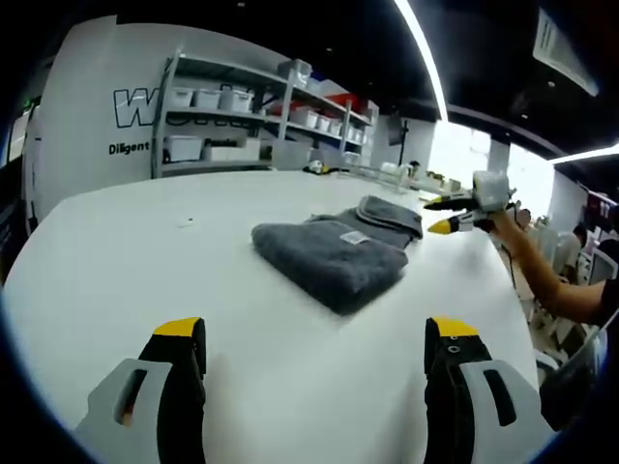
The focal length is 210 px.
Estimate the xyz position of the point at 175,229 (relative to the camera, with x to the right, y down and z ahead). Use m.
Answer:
(-0.237, -0.003, 0.295)

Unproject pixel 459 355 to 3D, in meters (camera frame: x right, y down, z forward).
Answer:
(0.069, 0.058, 0.065)

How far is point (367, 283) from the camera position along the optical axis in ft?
0.667

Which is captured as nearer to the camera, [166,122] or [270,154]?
[166,122]

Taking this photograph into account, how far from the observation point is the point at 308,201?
58.1 cm

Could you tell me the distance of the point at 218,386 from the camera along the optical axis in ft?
0.323

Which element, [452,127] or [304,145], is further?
[452,127]

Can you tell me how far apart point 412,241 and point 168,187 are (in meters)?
0.751

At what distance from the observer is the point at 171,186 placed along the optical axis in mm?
585

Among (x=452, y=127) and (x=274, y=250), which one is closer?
(x=274, y=250)

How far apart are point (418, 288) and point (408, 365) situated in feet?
0.436

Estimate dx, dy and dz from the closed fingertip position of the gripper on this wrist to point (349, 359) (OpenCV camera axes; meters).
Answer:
(0.032, 0.052, 0.016)

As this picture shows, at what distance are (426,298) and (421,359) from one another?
4.08 inches

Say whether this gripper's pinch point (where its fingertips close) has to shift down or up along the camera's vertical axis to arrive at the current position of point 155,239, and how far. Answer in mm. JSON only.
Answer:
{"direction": "up", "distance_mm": 38}

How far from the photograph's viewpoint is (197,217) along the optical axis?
1.181 feet

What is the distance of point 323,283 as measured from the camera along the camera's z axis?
0.665 feet

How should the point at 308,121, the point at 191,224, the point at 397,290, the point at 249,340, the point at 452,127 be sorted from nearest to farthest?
1. the point at 249,340
2. the point at 397,290
3. the point at 191,224
4. the point at 308,121
5. the point at 452,127

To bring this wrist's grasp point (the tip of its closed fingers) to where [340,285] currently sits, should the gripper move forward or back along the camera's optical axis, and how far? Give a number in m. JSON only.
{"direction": "forward", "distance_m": 0.069}

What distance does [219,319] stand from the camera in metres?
0.156

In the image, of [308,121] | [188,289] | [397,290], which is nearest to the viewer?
[188,289]

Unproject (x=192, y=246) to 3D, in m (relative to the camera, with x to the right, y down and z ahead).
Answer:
(-0.172, 0.022, 0.257)

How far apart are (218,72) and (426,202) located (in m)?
2.520

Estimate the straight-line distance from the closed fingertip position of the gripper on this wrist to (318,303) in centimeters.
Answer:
8.1

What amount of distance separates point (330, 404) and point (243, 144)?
2714 mm

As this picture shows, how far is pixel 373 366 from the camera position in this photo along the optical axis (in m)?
0.133

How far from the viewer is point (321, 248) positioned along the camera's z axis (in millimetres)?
256

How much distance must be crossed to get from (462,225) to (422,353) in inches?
11.27
